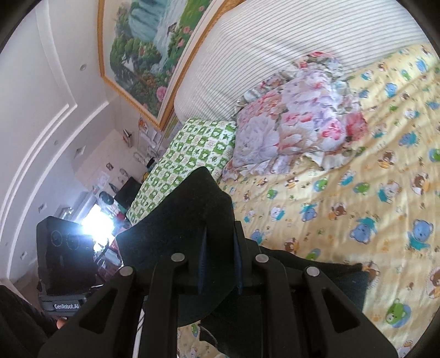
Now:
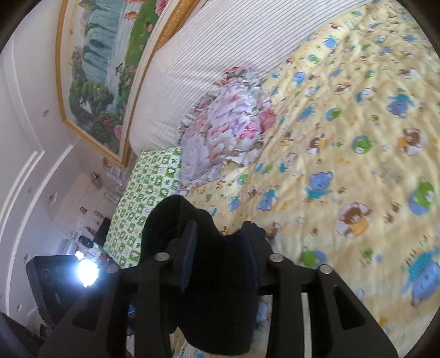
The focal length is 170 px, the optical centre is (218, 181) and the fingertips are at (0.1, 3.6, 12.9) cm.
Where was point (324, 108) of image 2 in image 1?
[427, 144]
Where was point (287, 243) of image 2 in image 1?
[383, 291]
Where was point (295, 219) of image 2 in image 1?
[395, 266]
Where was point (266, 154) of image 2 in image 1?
[357, 167]
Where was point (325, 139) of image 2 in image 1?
[428, 181]
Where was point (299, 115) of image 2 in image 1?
[400, 138]
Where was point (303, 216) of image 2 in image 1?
[403, 265]
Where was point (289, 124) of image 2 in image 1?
[387, 142]
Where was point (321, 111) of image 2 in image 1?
[425, 146]
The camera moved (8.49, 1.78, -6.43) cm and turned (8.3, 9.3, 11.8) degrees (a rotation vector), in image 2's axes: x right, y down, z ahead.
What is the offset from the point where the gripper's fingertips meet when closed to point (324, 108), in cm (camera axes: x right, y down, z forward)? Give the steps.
Match in image 1: (427, 144)
Lens distortion: too large to triangulate
Depth by eye ≈ 19.0 cm
Right of the camera ≈ 14.9 cm
Down from the camera ≈ -10.3 cm
Offset = (right, down, depth) - fingertips = (14.9, -10.3, 19.0) - (0.1, 3.6, 12.9) = (14.8, -13.9, 6.1) cm
Would the fingertips close on that exact spot? no
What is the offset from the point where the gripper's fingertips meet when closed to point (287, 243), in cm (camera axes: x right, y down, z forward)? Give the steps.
Match in image 1: (383, 291)
Lens distortion: too large to triangulate
Depth by eye ≈ 14.4 cm
Right of the camera ≈ 6.5 cm
Down from the camera ≈ 5.8 cm
Offset = (right, down, depth) - fingertips = (6.5, 5.8, 14.4) - (0.1, 3.6, 12.9) = (6.4, 2.2, 1.5) cm
Would the fingertips close on that exact spot? no
